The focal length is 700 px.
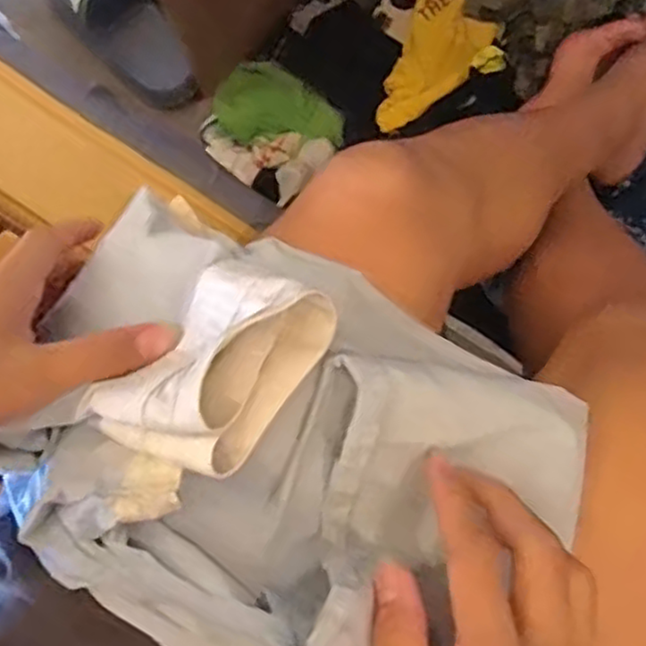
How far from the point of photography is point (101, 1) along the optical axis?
0.94 m

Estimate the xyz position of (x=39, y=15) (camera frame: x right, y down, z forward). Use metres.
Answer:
(-0.418, -0.455, 1.031)

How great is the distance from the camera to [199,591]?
12.12 inches

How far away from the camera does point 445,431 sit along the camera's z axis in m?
0.33

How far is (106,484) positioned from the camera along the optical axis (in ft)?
0.98

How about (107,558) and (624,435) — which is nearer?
(107,558)

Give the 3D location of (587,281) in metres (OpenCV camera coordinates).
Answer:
(0.195, -0.031, 0.504)

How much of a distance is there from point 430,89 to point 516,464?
594 mm

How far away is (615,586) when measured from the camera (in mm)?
361

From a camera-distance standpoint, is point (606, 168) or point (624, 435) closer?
point (624, 435)

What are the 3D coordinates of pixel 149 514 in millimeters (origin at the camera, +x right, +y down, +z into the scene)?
(-71, 78, 295)

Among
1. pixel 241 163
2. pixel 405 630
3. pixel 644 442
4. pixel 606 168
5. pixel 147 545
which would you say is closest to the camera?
pixel 405 630

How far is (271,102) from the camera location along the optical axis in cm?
92.1

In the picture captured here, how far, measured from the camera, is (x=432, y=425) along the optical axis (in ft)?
1.05

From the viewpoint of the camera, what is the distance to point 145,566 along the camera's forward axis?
0.31 meters

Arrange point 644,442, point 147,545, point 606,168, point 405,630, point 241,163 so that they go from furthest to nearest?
point 241,163
point 606,168
point 644,442
point 147,545
point 405,630

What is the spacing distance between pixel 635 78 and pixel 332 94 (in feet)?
1.21

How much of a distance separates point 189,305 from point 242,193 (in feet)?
0.52

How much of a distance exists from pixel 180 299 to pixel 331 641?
0.571 feet

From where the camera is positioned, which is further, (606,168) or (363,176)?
(606,168)

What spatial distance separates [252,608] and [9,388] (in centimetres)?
14.1

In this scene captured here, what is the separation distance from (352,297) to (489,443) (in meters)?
0.10

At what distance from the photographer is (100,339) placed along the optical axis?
328 mm
